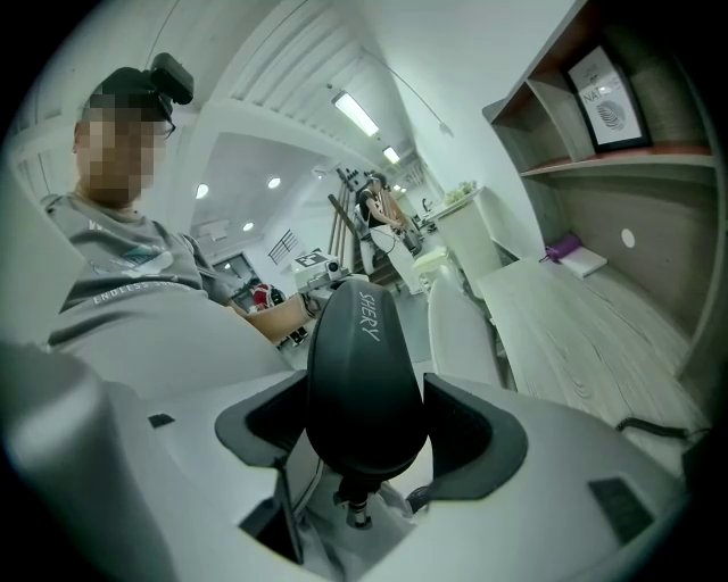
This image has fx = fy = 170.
Compare the depth of point <312, 213> and the case located at <365, 374>; which is closer to the camera? The case located at <365, 374>
Which is nearest the camera out of point <507, 230> and point <349, 237>? Point <507, 230>
Find out if point <305, 234> is farther than 7 m from the camera No
Camera distance of point <350, 381>? Approximately 0.09 m
What's the camera's distance to point <419, 134>? Approximately 2.04 m
what depth is point <354, 325> at Approximately 0.11 m
